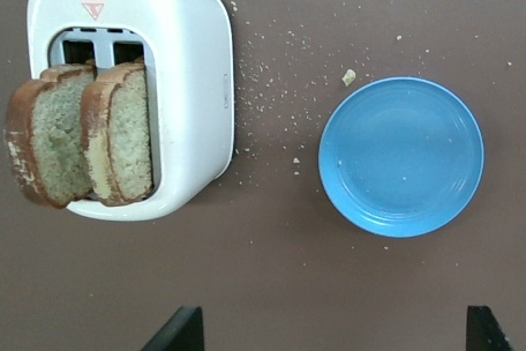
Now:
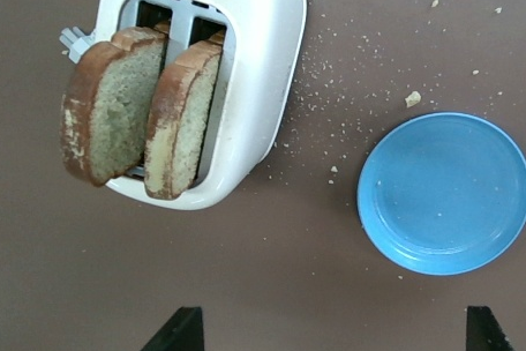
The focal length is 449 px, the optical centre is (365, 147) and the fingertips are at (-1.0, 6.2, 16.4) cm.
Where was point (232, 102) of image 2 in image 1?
[165, 108]
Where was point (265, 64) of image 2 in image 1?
[188, 69]
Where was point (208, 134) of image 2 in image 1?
[153, 144]
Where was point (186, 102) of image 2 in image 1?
[111, 111]
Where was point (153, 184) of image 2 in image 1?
[102, 190]
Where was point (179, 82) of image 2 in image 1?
[99, 94]
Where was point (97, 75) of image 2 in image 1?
[28, 106]
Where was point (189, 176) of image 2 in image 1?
[143, 184]
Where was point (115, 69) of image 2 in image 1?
[46, 99]
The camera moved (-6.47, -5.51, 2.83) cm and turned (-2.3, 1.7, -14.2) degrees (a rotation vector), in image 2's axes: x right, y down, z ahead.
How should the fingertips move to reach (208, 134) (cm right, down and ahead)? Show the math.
Same point in image 1: (153, 144)
Lens distortion: small
Without the rotation = (153, 144) rotated by (2.3, -1.7, 14.2) degrees = (145, 71)
Shift in x = 145 − 208 = -63 px
Pixels from centre = 145 − 365 = -220 px
Depth = (focal length × move right − pixels from centre × move ahead) / shift = (449 × (-6.47) − (-220) × 2.83) / (-63) = (-2905.03 − (-622.6)) / (-63) = -2282.43 / (-63) = 36.2 cm
Right of the camera = (x − centre x) × depth / focal length = (208 − 365) × 36.2 / 449 = -12.7 cm
Down from the camera = (y − centre y) × depth / focal length = (134 − 147) × 36.2 / 449 = -1.0 cm
Offset = (right, down, depth) − fingertips = (-12.7, -1.0, 36.2) − (-1.0, 6.2, 16.4) = (-11.7, -7.2, 19.8) cm
Between the fingers? no
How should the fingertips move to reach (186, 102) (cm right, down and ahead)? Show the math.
Same point in image 1: (111, 111)
Lens distortion: small
Without the rotation = (111, 111) rotated by (2.3, -1.7, 14.2) degrees = (111, 28)
Shift in x = 111 − 186 = -75 px
Pixels from centre = 111 − 365 = -254 px
Depth = (focal length × move right − pixels from centre × move ahead) / shift = (449 × (-6.47) − (-254) × 2.83) / (-75) = (-2905.03 − (-718.82)) / (-75) = -2186.21 / (-75) = 29.1 cm
Right of the camera = (x − centre x) × depth / focal length = (186 − 365) × 29.1 / 449 = -11.6 cm
Down from the camera = (y − centre y) × depth / focal length = (102 − 147) × 29.1 / 449 = -2.9 cm
Offset = (right, down, depth) − fingertips = (-11.6, -2.9, 29.1) − (-1.0, 6.2, 16.4) = (-10.6, -9.1, 12.7) cm
Between the fingers? no
